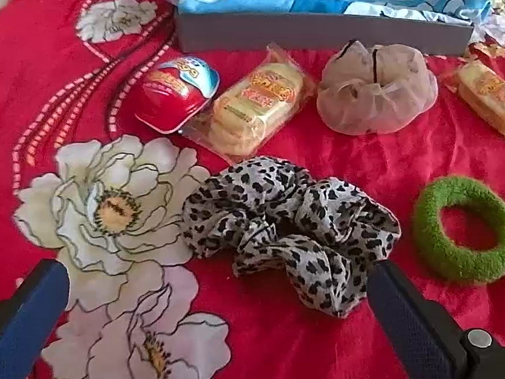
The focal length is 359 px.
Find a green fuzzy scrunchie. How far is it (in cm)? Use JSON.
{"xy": [466, 236], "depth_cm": 17.9}
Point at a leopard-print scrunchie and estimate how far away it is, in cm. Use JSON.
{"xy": [287, 230], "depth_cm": 18.0}
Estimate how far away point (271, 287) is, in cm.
17.2
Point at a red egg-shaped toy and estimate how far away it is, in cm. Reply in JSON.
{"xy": [174, 97], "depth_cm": 22.8}
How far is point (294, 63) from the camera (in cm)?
25.8
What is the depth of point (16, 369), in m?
0.07
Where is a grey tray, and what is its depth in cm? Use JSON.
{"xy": [319, 33], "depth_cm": 29.5}
